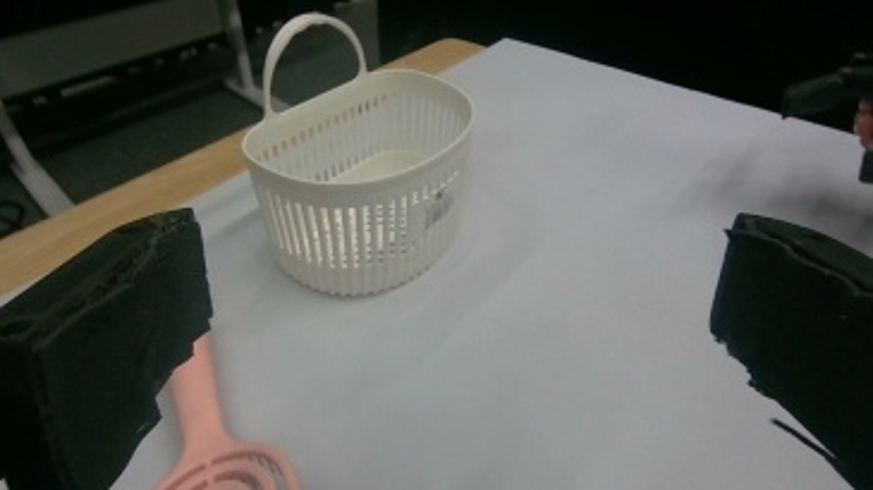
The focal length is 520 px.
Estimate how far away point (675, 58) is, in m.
0.779
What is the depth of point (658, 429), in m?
0.281
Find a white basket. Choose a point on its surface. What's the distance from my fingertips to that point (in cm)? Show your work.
Where the fingertips would meet: pixel (453, 245), depth ≈ 11.4 cm
White basket: pixel (357, 156), depth ≈ 41.8 cm
Forward = object depth − fingertip depth = 41.8 − 11.4 = 30.4 cm
Right of the fingertips ≈ -5.1 cm
Down from the fingertips ≈ -5.1 cm
Distance = √(forward² + right² + down²) = √(30.4² + (-5.1)² + (-5.1)²) = 31.2 cm
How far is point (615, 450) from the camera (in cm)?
27.2
